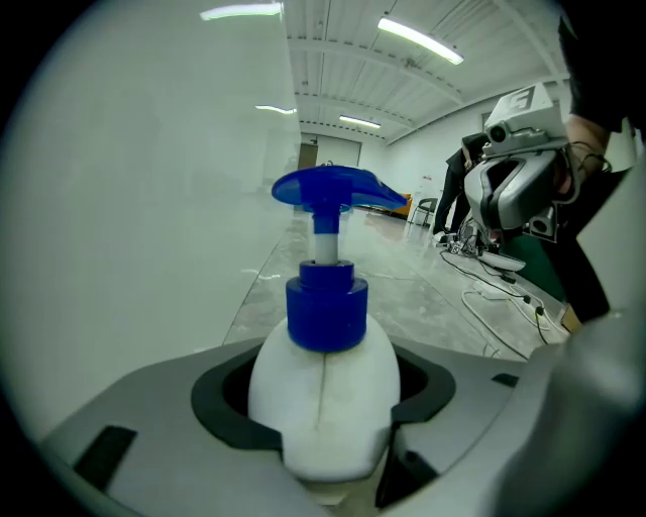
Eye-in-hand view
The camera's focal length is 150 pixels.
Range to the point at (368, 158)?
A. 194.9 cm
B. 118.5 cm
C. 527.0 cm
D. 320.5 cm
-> C. 527.0 cm
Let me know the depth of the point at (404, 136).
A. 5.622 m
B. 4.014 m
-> B. 4.014 m
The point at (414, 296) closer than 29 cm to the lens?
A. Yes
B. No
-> B. No
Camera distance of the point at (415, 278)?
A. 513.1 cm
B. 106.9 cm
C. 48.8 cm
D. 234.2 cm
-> C. 48.8 cm
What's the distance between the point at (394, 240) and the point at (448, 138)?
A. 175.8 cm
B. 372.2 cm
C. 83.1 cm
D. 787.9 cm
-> B. 372.2 cm
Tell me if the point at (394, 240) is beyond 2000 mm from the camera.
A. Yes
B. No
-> B. No
